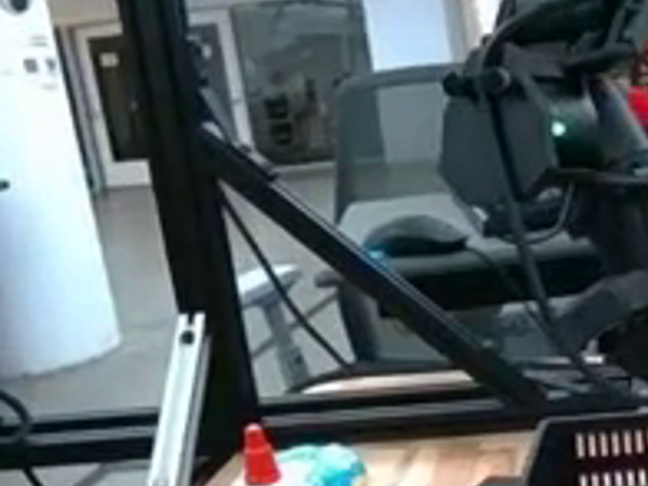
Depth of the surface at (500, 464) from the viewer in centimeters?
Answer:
71.4
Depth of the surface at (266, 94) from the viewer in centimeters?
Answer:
506.6
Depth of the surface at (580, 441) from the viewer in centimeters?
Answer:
61.0
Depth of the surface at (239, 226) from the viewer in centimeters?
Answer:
82.7
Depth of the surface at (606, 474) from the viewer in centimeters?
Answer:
60.2
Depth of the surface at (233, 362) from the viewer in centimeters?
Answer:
82.0
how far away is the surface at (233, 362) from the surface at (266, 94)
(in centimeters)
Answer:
431.3
